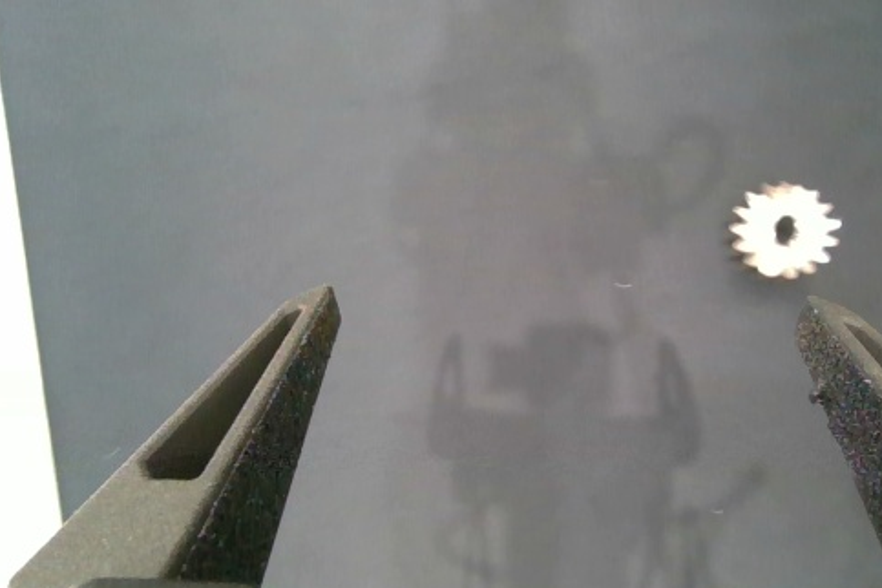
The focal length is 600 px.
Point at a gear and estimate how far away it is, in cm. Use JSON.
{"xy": [784, 229], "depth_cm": 27.2}
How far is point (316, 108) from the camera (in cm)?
30.0
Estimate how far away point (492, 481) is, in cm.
30.1
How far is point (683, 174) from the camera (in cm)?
29.0
